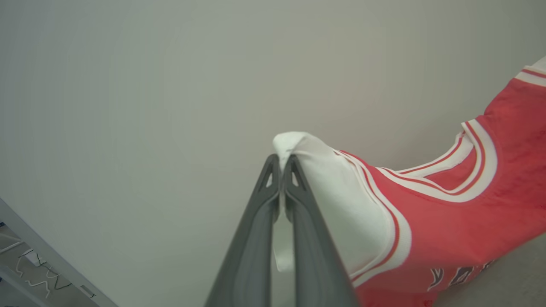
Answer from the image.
range to point 74,91 (cm): 27
point 54,47 → point 76,54 length (cm): 3
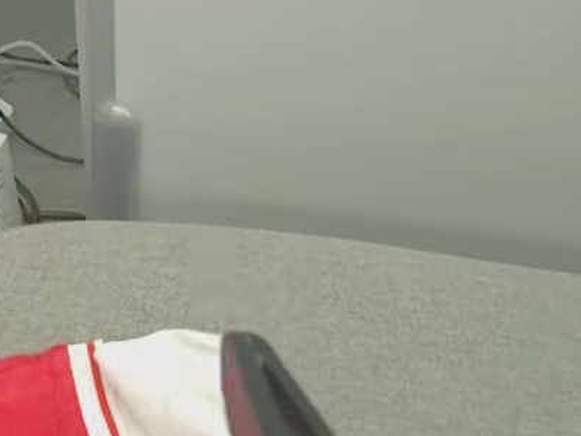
range to point 578,83 (cm): 55
point 578,83 → point 148,154 length (cm): 31
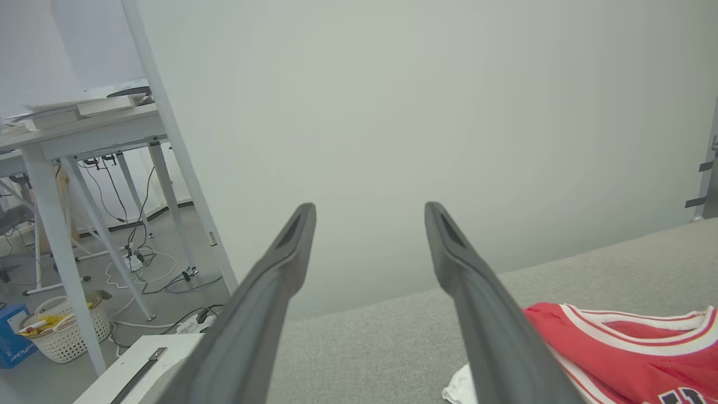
range to the garment at 622,342 (cm): 26
point 598,110 → the garment at 622,342 length (cm): 51
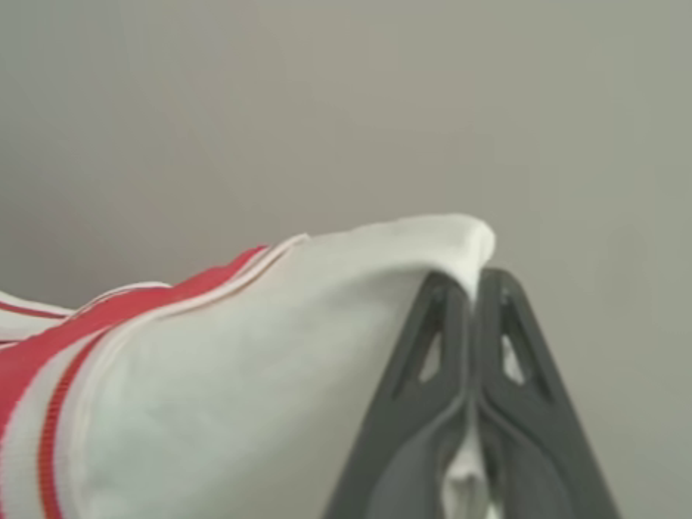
range to point 683,6 (cm): 26
point 441,25 → point 649,53 length (cm): 9
